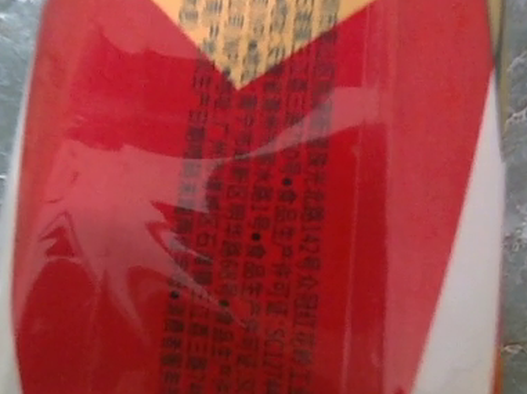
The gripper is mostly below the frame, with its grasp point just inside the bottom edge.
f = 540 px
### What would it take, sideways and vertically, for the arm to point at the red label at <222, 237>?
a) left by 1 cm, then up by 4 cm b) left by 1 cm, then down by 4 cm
a) left by 1 cm, then up by 4 cm

